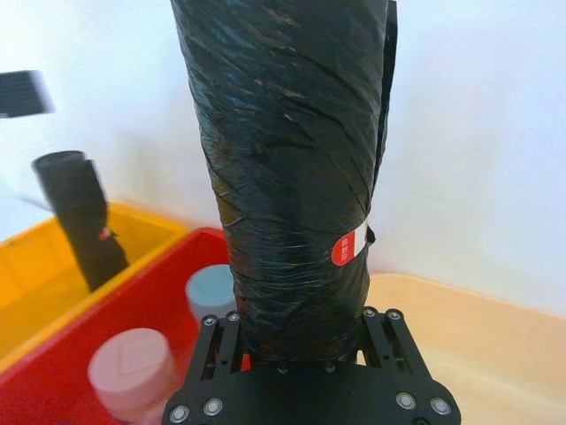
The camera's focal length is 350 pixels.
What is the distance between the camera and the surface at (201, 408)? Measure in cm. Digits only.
9.8
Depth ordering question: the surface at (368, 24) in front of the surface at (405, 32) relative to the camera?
yes
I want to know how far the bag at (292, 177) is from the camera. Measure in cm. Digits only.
8.7
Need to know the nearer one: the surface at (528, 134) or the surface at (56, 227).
surface at (528, 134)
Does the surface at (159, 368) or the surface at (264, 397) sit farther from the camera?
surface at (159, 368)
